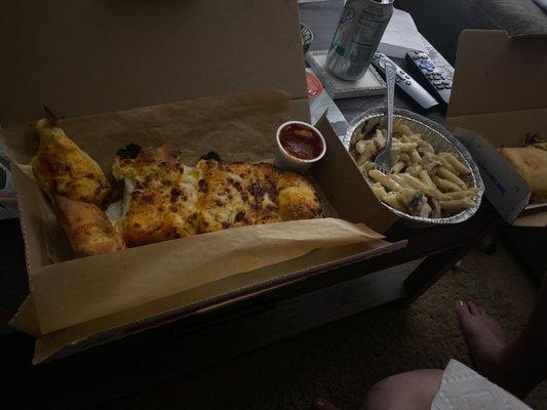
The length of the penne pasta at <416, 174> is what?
6.1 inches
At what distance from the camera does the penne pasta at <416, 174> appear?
24.7 inches
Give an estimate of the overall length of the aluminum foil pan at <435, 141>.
7.1 inches
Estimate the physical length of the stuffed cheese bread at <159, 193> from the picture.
11.1 inches
